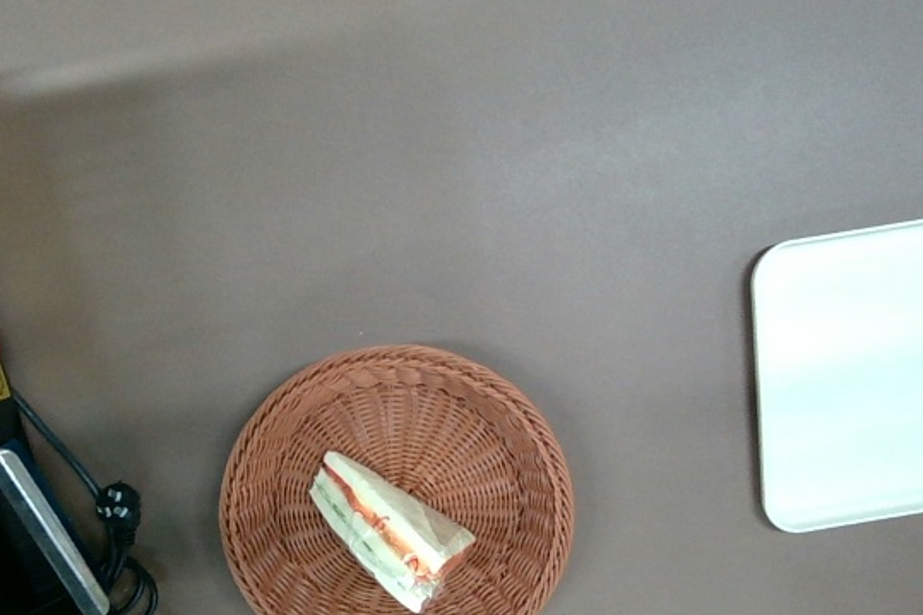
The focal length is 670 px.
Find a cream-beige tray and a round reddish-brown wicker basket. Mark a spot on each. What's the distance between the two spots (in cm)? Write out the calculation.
Cream-beige tray: pixel (870, 376), depth ≈ 58.8 cm
Round reddish-brown wicker basket: pixel (290, 557), depth ≈ 59.6 cm
Gap across the image ≈ 54.3 cm
Depth gap = 59.6 - 58.8 = 0.8 cm
Total distance = √(gap across the image² + depth gap²) = √(54.3² + 0.8²) = 54.3 cm
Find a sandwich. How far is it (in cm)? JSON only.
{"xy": [387, 530], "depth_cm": 50.9}
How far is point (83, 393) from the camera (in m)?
0.576
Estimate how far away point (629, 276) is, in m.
0.567
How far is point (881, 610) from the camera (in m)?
0.640
